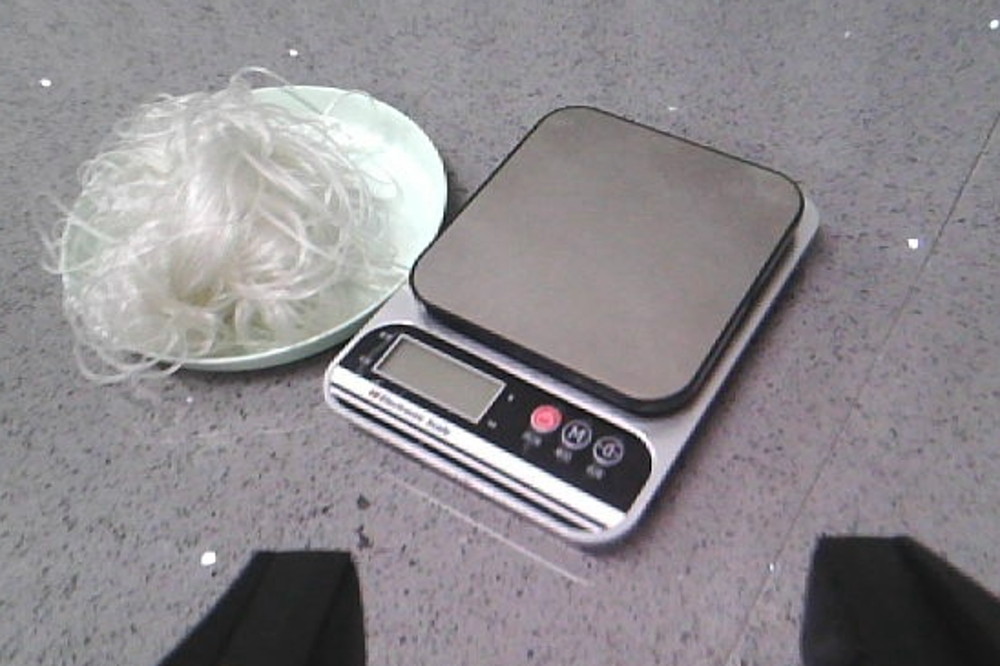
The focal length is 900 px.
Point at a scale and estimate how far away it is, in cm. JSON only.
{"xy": [553, 351], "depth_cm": 36.6}
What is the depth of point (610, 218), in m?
0.406
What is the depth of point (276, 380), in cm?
40.8
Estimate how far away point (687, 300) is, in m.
0.377
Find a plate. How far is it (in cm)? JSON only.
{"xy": [382, 141], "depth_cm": 48.5}
